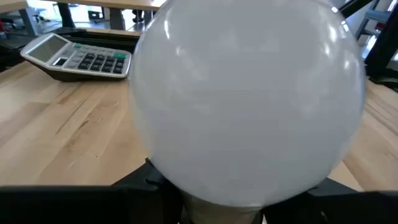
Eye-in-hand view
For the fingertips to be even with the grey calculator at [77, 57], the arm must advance 16.9 cm.
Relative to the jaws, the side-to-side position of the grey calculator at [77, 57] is 16.8 cm left.
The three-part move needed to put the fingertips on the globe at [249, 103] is 0.2 cm right, 4.1 cm up and 5.0 cm back.
